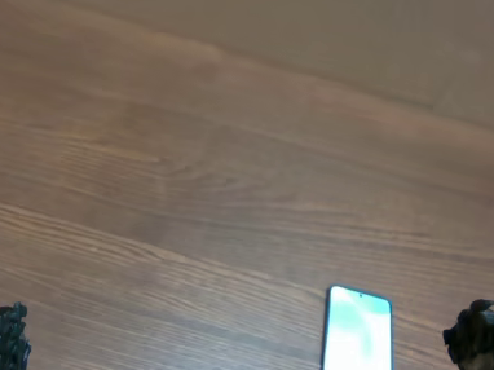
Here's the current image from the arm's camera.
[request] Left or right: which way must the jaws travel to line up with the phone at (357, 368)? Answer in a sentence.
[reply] Aligning the TCP with the phone at (357, 368) requires a shift to the right.
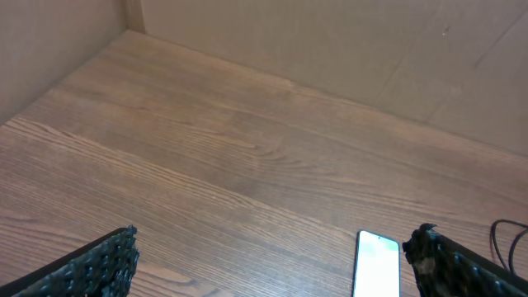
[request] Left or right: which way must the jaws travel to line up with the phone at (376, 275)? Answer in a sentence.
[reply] Aligning the TCP with the phone at (376, 275) requires a shift to the right.
